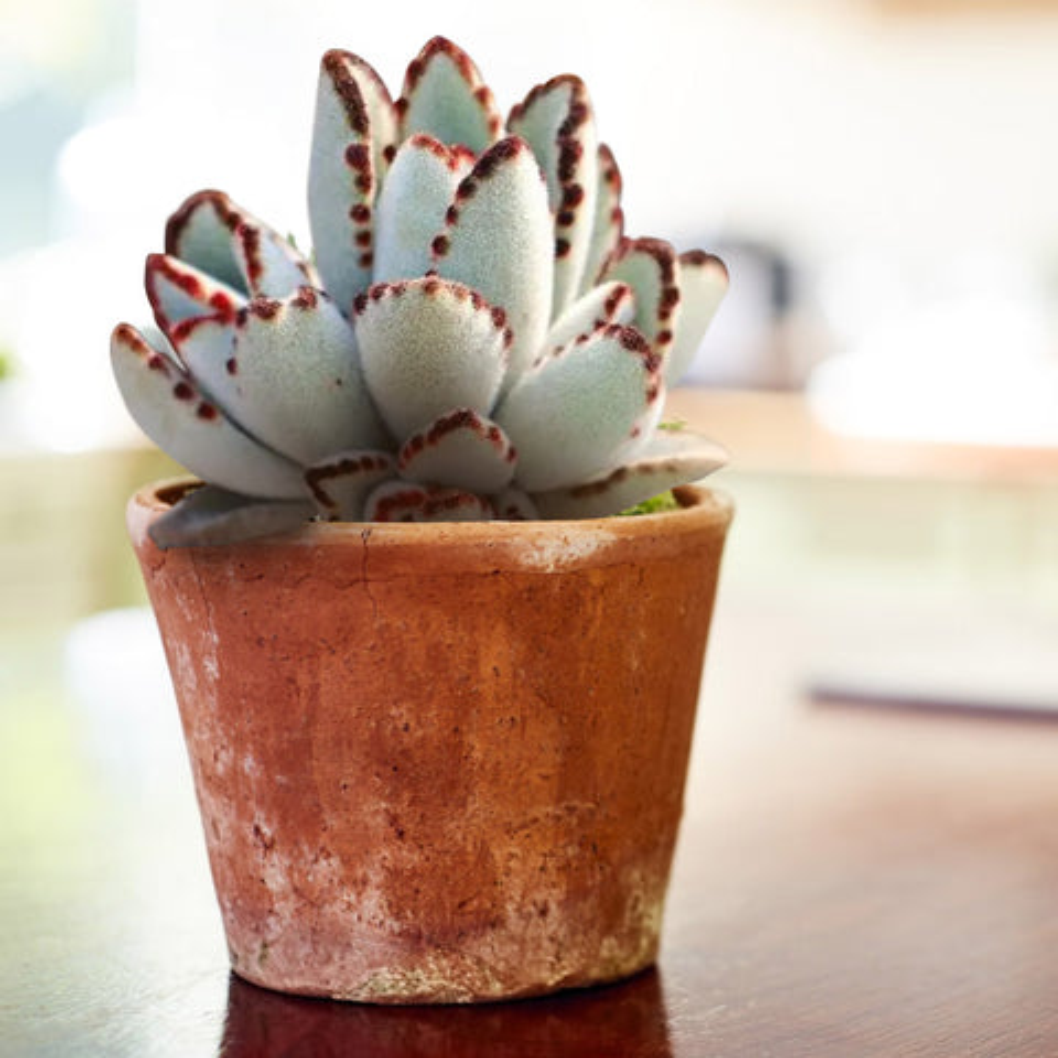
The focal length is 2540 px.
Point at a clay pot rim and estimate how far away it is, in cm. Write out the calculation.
Pixel: (472, 534)
Edges: (133, 521), (728, 521)
Size in pixels = 728 − 133 = 595 px
Real size ≈ 9.2 cm
Distance from the camera = focal length × real size ÷ size in pixels = 2540 × 9.2 ÷ 595 = 39.3 cm
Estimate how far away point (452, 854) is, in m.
0.382
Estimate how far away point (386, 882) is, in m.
0.382
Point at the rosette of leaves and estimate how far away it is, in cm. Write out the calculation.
Pixel: (422, 325)
Edges: (122, 386), (717, 258)
Size in pixels = √((717 − 122)² + (386 − 258)²) = 609 px
Real size ≈ 9.0 cm
Distance from the camera = focal length × real size ÷ size in pixels = 2540 × 9.0 ÷ 609 = 37.5 cm
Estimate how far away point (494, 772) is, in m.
0.381
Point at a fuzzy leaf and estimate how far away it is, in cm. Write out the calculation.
Pixel: (347, 170)
Edges: (340, 307), (351, 56)
Size in pixels = √((351 − 340)² + (307 − 56)²) = 251 px
Real size ≈ 3.8 cm
Distance from the camera = focal length × real size ÷ size in pixels = 2540 × 3.8 ÷ 251 = 38.5 cm
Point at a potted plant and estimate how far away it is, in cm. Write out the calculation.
Pixel: (430, 547)
Edges: (424, 51), (444, 997)
Size in pixels = √((444 − 424)² + (997 − 51)²) = 946 px
Real size ≈ 14.2 cm
Distance from the camera = focal length × real size ÷ size in pixels = 2540 × 14.2 ÷ 946 = 38.1 cm
